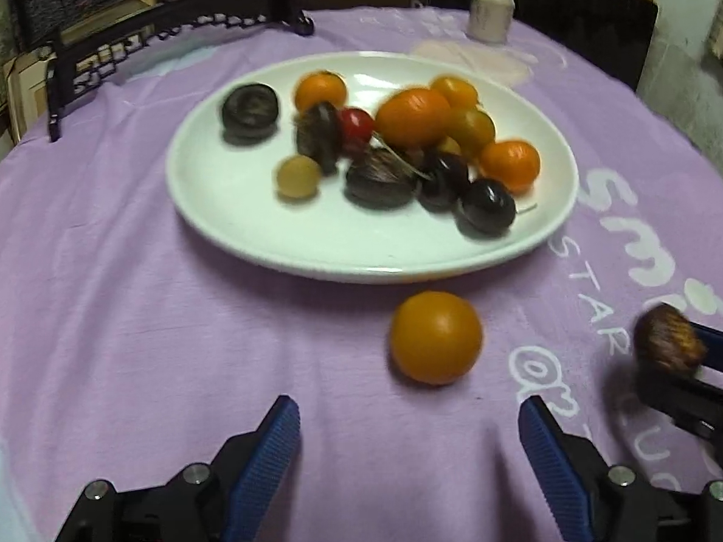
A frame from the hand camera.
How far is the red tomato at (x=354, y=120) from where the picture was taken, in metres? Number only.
0.212
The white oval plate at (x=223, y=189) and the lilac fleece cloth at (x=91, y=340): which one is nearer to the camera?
lilac fleece cloth
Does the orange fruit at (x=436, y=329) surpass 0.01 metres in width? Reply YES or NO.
YES
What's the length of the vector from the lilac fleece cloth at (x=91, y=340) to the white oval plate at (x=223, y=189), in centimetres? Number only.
11.4
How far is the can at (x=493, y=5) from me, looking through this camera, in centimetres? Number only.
40.6
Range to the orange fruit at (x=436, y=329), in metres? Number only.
0.135
